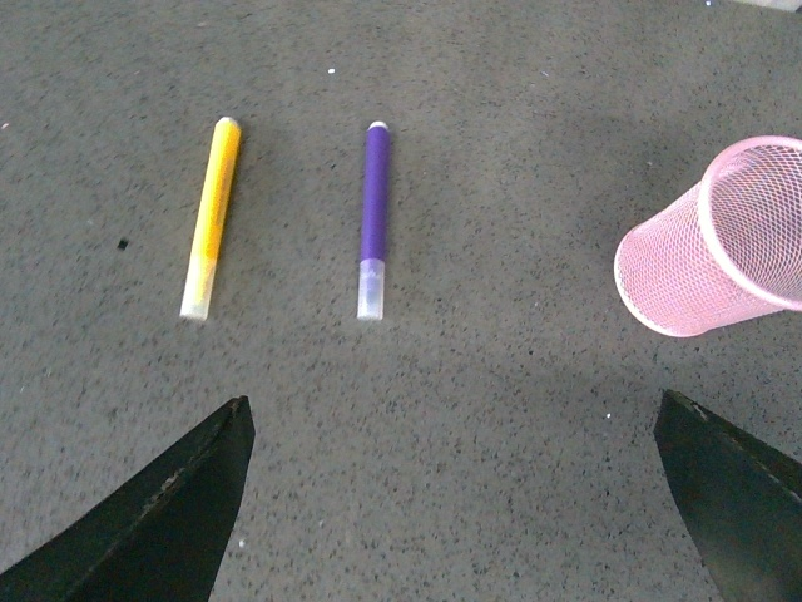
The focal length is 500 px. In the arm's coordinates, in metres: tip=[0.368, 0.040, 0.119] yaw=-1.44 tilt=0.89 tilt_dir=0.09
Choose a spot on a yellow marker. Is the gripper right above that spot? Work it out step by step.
Yellow marker: pixel (211, 217)
Going straight down, the gripper lands at: (390, 469)
Gap right in the picture ≈ -0.114 m
Gap up in the picture ≈ 0.143 m
Picture right, in the arm's axes = (cos(yaw), sin(yaw)) = (cos(-1.44), sin(-1.44)) = (0.130, -0.991)
Picture up, in the arm's axes = (-sin(yaw), cos(yaw)) = (0.991, 0.130)
Move = gap right × picture right + gap up × picture up = -0.114 × (0.130, -0.991) + 0.143 × (0.991, 0.130) = (0.127, 0.132) m
Target = tip + move = (0.368, 0.040) + (0.127, 0.132) = (0.495, 0.172) m
Distance to move = √(0.127² + 0.132²) = 0.183 m
Lined up (within 0.02 m)? 0.183 ≥ 0.02, so no
